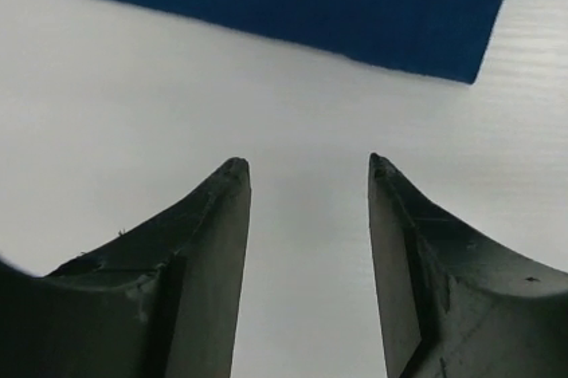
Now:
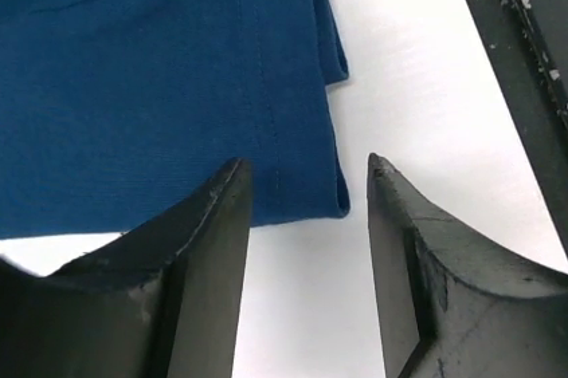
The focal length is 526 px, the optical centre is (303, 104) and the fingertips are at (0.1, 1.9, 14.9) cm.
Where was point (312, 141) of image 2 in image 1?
[479, 13]
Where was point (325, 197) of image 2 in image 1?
[465, 66]
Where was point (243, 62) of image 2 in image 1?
out of view
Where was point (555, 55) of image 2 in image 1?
out of view
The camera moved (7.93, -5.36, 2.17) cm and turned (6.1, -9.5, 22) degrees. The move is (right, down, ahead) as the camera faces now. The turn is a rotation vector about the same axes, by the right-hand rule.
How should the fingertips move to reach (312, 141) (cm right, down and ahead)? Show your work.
Match in image 1: (479, 13)
Lens distortion: small
Without the rotation = (479, 13) rotated by (-6.1, 9.5, -22) degrees = (536, -14)
Parallax in x = 536 - 312 = 224 px
Pixels from centre = 536 - 303 = 233 px
Depth = (focal length · move right - pixels from centre · move ahead) / parallax = (526 · 7.93 - 233 · 2.17) / 224 = (4171.18 - 505.61) / 224 = 3665.57 / 224 = 16.4 cm
Right of the camera = (x - centre x) · depth / focal length = (312 - 303) · 16.4 / 526 = 0.3 cm
Down from the camera = (y - centre y) · depth / focal length = (141 - 104) · 16.4 / 526 = 1.2 cm
Offset = (right, down, depth) - fingertips = (0.3, 1.2, 16.4) - (0.1, 1.9, 14.9) = (0.2, -0.7, 1.5) cm
Would the fingertips close on that exact spot? maybe
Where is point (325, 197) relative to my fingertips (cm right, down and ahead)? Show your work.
Match in image 1: (465, 66)
Lens distortion: small
Without the rotation = (465, 66) rotated by (-6.1, 9.5, -22) degrees = (545, 42)
Parallax in x = 545 - 325 = 220 px
Pixels from centre = 545 - 303 = 242 px
Depth = (focal length · move right - pixels from centre · move ahead) / parallax = (526 · 7.93 - 242 · 2.17) / 220 = (4171.18 - 525.14) / 220 = 3646.04 / 220 = 16.6 cm
Right of the camera = (x - centre x) · depth / focal length = (325 - 303) · 16.6 / 526 = 0.7 cm
Down from the camera = (y - centre y) · depth / focal length = (197 - 104) · 16.6 / 526 = 2.9 cm
Offset = (right, down, depth) - fingertips = (0.7, 2.9, 16.6) - (0.1, 1.9, 14.9) = (0.6, 1.0, 1.7) cm
Would the fingertips close on that exact spot? no
